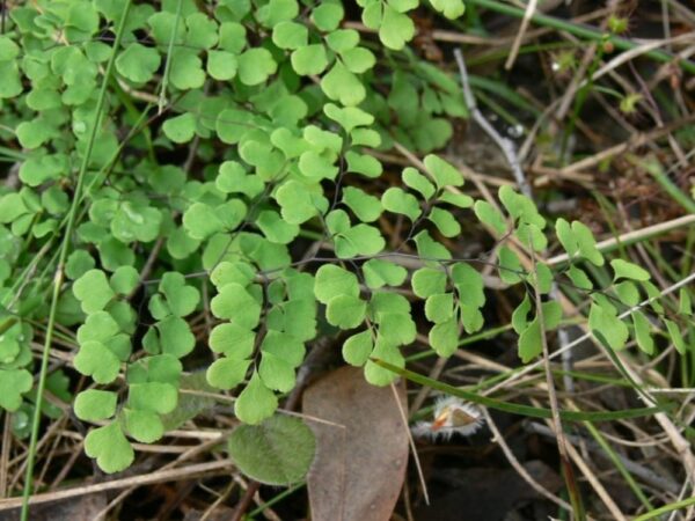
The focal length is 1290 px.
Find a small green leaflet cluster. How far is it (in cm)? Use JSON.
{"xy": [117, 352], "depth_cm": 29.7}
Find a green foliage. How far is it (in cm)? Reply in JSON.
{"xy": [273, 449], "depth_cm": 31.5}
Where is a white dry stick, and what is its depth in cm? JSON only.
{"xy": [490, 129], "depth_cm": 39.7}
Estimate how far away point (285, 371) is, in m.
0.29
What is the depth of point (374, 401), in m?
0.33
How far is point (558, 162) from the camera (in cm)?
40.6
